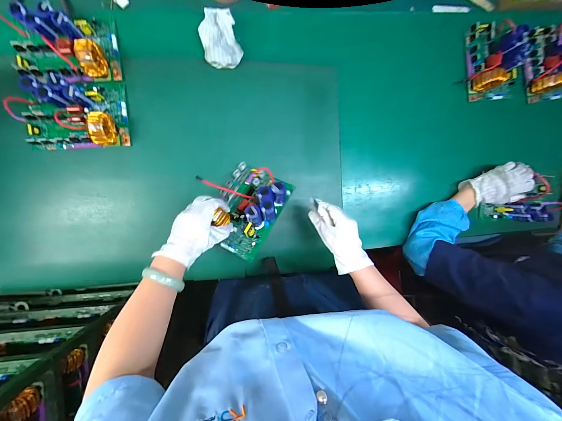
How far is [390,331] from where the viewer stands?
0.284 m

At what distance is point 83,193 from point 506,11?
3.618ft

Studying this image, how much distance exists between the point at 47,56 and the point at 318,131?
2.000 feet

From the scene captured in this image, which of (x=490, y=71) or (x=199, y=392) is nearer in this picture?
(x=199, y=392)

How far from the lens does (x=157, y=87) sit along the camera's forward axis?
57.4 cm

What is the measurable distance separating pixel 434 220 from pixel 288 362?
51.6cm

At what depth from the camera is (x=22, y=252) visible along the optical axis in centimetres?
54.4

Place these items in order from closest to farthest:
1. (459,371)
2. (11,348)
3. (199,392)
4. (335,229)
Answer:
(459,371), (199,392), (335,229), (11,348)

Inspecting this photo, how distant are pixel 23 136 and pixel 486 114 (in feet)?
3.602

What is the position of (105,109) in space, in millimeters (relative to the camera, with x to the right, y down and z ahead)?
(-386, -222, 553)

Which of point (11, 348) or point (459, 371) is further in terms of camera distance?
point (11, 348)

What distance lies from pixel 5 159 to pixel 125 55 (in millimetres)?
337

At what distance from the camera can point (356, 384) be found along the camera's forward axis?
0.821ft

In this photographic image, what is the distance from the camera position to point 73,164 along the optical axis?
549 millimetres

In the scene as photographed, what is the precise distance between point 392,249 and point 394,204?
1.172 feet

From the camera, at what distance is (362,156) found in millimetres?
643

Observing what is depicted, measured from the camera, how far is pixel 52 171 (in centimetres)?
54.7

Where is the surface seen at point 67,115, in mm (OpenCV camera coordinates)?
(-452, -202, 531)

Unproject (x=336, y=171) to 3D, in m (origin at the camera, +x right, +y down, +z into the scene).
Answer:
(0.141, -0.100, 0.638)

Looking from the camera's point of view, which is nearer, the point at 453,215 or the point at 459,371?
the point at 459,371

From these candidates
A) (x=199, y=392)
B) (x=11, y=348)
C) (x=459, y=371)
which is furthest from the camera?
(x=11, y=348)

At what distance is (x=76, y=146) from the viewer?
0.543m

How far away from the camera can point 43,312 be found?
0.670 m
